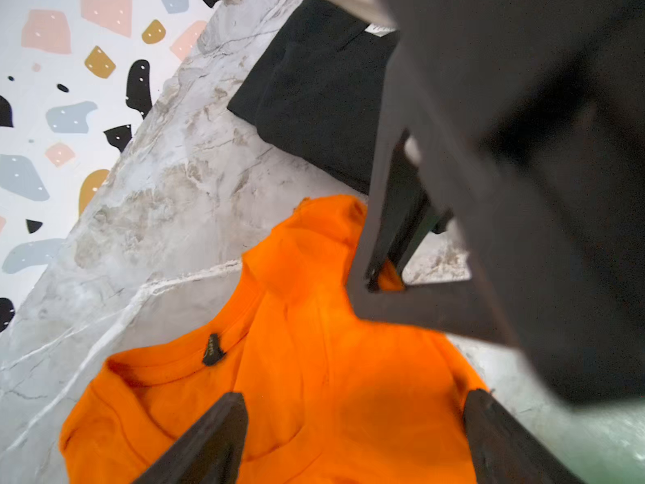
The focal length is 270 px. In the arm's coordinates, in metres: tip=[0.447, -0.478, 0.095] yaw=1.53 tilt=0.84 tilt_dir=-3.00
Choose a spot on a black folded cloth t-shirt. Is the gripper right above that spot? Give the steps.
Black folded cloth t-shirt: at (317, 100)
Spot straight below the gripper: (381, 382)
Error right in the picture ≈ -0.042 m
Error up in the picture ≈ 0.186 m
Picture right, in the arm's axes = (cos(yaw), sin(yaw)) = (cos(1.53), sin(1.53)) = (0.041, 0.999)
Picture up, in the arm's axes = (-sin(yaw), cos(yaw)) = (-0.999, 0.041)
Move = error right · picture right + error up · picture up = -0.042 · (0.041, 0.999) + 0.186 · (-0.999, 0.041) = (-0.188, -0.034) m
Target = tip + move = (0.447, -0.478) + (-0.188, -0.034) = (0.259, -0.512) m
Length of the move = √((-0.188)² + (-0.034)²) = 0.191 m
Lined up (within 0.02 m)? 0.191 ≥ 0.02, so no
